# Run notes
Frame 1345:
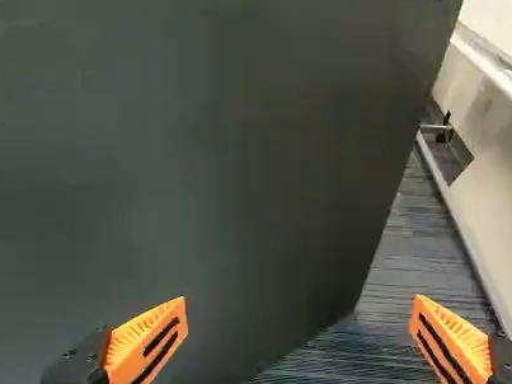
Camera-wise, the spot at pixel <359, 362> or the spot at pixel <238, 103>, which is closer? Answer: Going with the spot at pixel <238, 103>.
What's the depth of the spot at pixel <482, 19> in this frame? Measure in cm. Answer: The depth is 124.8 centimeters.
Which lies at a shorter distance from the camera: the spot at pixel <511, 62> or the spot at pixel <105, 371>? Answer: The closer one is the spot at pixel <105, 371>.
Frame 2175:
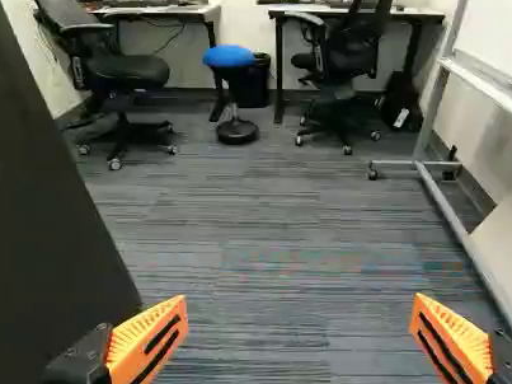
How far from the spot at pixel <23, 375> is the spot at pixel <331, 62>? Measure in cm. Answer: roughly 196.8 centimeters
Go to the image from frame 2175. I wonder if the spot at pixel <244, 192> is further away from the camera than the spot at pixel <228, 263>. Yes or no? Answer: Yes
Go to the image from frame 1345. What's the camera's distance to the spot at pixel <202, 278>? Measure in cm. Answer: Around 57.1 centimeters.
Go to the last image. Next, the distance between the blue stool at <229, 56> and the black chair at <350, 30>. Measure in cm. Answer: Straight line: 72.4 centimeters.
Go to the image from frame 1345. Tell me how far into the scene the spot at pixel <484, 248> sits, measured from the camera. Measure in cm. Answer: About 113.9 centimeters.
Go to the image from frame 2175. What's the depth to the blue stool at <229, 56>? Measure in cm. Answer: Maybe 200.4 centimeters.
